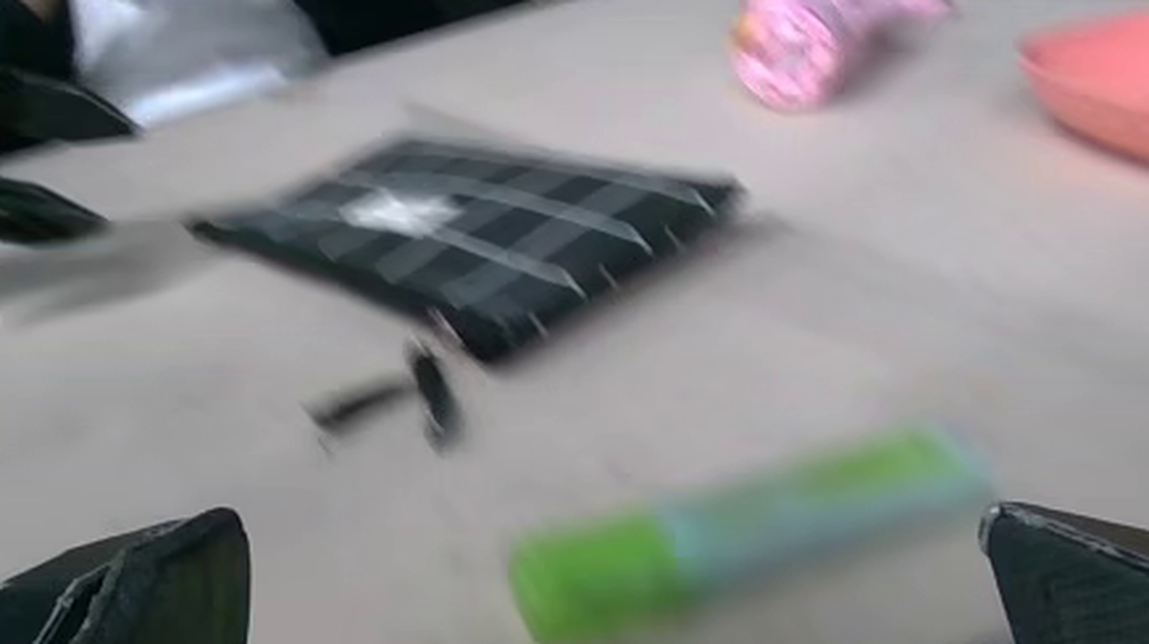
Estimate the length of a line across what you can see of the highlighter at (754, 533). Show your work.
True size ≈ 11.2 cm
Opposite edges: (517, 601), (980, 470)
Size in pixels = √((980 − 517)² + (601 − 470)²) = 481 px
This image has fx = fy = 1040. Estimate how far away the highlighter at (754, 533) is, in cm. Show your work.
Distance = focal length × true size / size in pixels = 1040 × 11.2 / 481 = 24.2 cm
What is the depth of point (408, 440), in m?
0.308
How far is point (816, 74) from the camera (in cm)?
48.6
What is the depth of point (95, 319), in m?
0.426
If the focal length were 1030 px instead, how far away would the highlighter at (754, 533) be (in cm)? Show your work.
Distance = focal length × true size / size in pixels = 1030 × 11.2 / 481 = 24.0 cm
